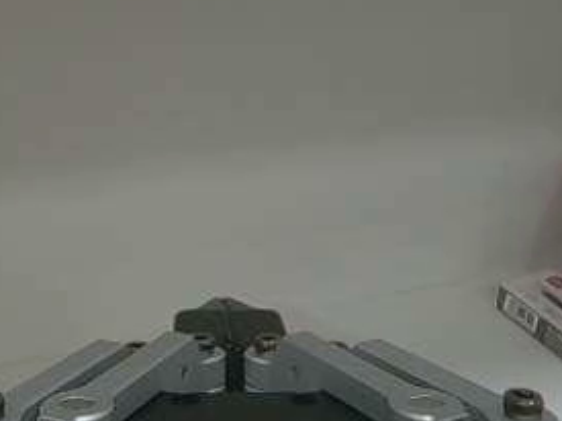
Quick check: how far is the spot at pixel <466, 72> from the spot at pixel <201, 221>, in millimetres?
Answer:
203 millimetres
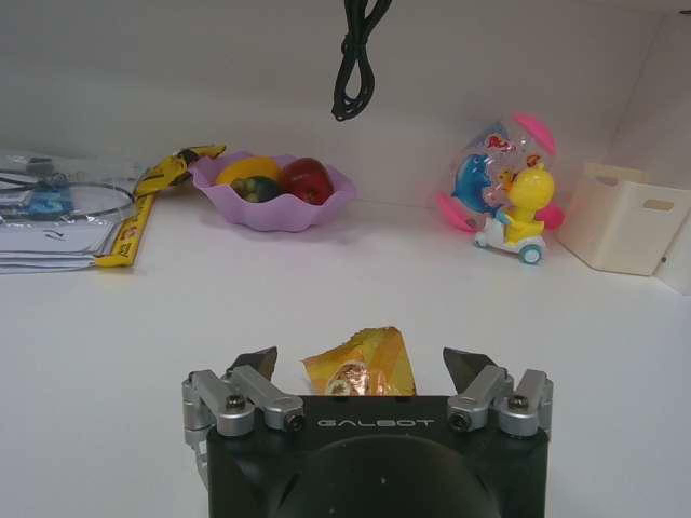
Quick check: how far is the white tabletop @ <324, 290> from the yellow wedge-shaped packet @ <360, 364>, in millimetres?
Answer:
177 millimetres
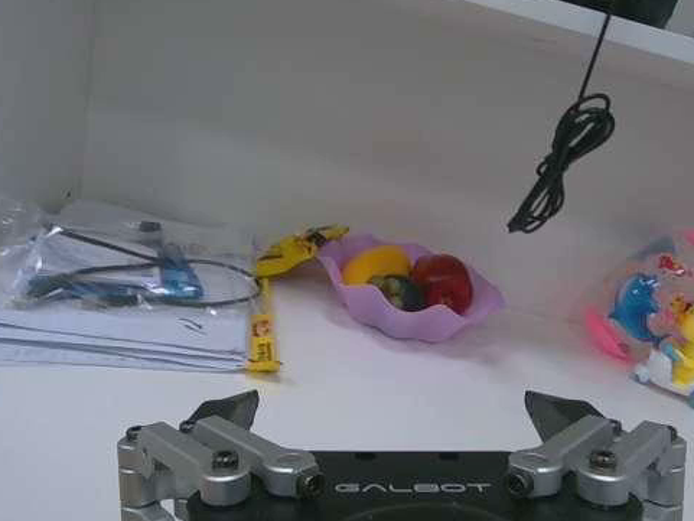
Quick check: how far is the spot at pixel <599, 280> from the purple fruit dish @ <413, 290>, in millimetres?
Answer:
323 millimetres
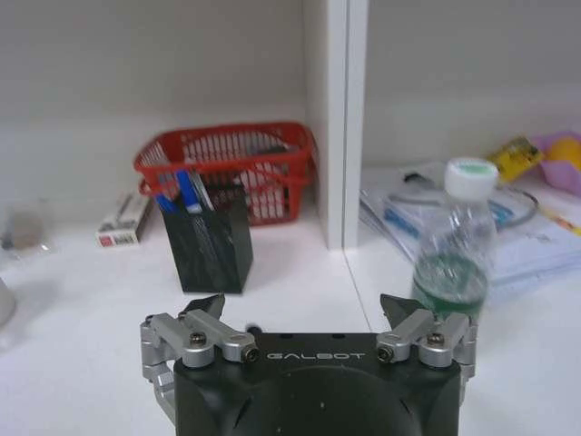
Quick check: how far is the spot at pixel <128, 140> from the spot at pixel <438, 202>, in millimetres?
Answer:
508 millimetres
